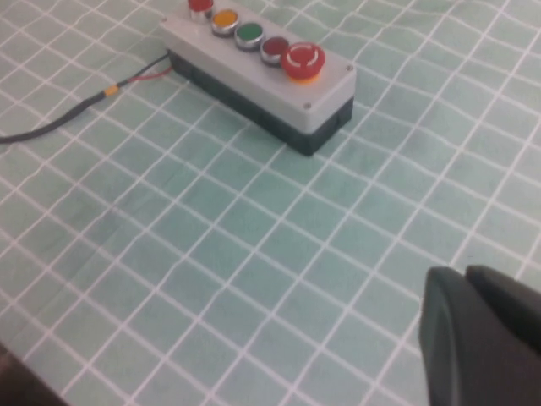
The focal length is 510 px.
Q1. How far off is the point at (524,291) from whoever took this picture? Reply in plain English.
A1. Close to 9.8 cm.

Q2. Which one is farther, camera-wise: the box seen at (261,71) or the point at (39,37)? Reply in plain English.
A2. It's the point at (39,37).

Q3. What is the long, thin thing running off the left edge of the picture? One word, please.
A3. Cable

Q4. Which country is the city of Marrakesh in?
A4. Marrakesh is in Morocco.

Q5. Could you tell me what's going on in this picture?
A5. A control box with a row of round buttons sits on a tiled surface with pale grout lines. Part of a dark gripper shows at the lower right, and most of the tiles are bare.

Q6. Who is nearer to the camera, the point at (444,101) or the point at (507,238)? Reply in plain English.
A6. The nearer one is the point at (507,238).

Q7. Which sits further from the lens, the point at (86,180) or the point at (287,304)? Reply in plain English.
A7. Looks like the point at (86,180).

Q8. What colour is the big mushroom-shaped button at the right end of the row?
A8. The big mushroom-shaped button is red.

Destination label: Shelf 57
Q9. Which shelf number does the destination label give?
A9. The label gives shelf number 57.

